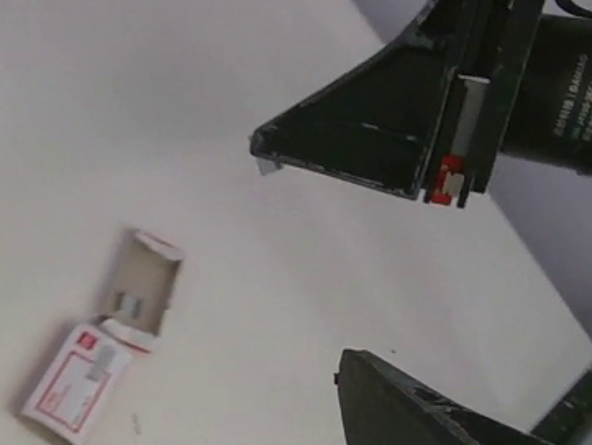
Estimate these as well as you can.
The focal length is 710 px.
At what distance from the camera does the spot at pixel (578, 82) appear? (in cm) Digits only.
28.6

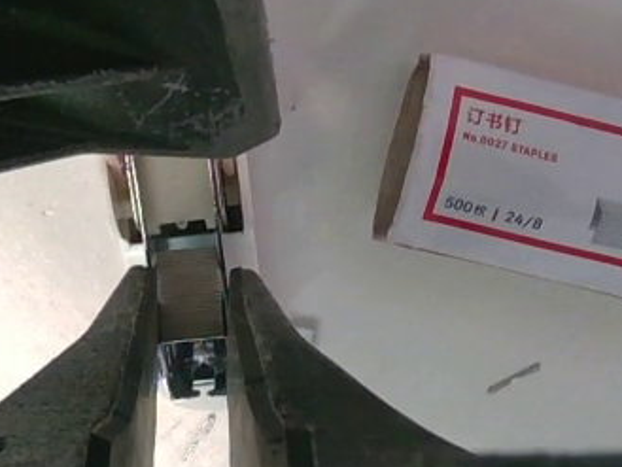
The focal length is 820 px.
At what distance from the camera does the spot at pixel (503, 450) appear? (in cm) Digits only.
18.9

